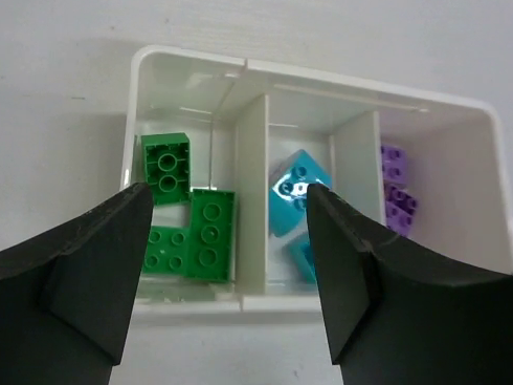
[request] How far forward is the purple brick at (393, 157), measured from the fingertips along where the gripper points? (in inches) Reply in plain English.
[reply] Measured along the approach axis, the fingertips are short of the purple brick at (393, 157) by 5.1 inches.
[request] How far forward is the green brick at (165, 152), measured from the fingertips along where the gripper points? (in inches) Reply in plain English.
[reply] Measured along the approach axis, the fingertips are short of the green brick at (165, 152) by 3.7 inches.
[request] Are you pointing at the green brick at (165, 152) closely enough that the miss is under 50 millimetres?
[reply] no
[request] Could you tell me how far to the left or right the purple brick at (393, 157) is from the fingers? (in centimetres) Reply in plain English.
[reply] Relative to the jaws, the side-to-side position of the purple brick at (393, 157) is 12.7 centimetres right.
